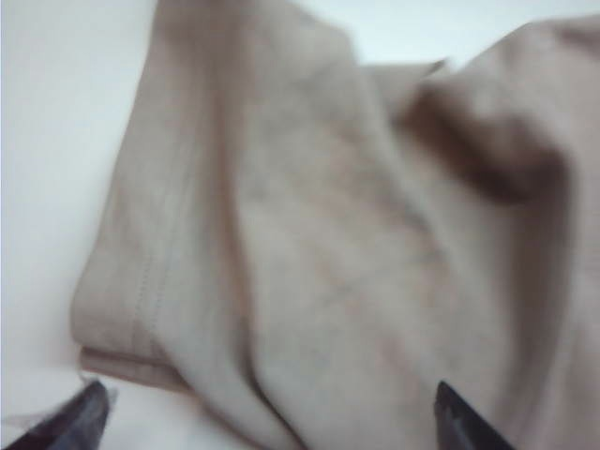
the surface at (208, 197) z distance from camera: 17.0 cm
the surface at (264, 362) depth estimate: 16.2 cm
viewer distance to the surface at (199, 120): 17.6 cm
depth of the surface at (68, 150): 16.4 cm
